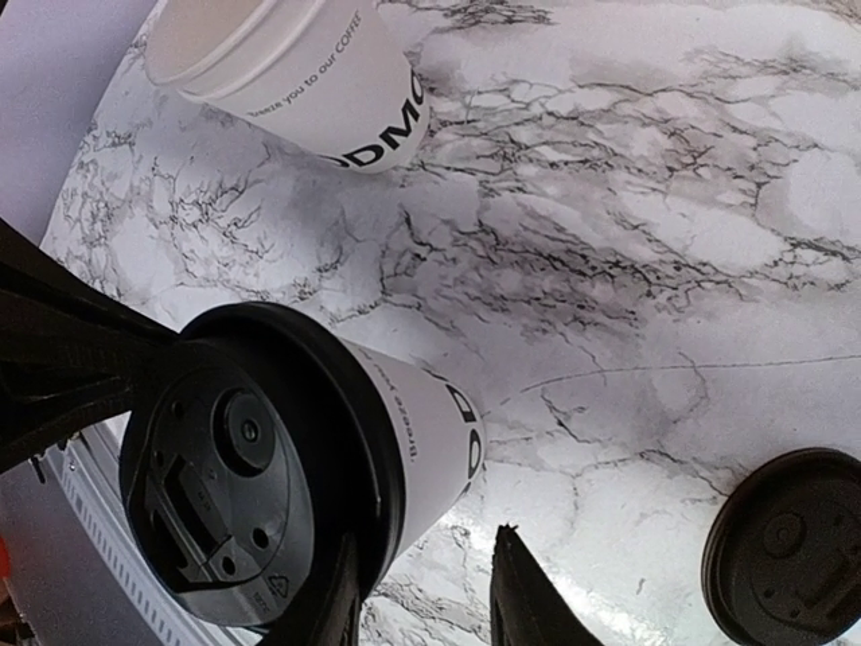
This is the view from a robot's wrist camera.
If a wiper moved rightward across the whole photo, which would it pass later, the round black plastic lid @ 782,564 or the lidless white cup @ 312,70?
the round black plastic lid
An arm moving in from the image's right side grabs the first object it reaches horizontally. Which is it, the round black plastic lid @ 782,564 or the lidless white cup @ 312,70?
the round black plastic lid
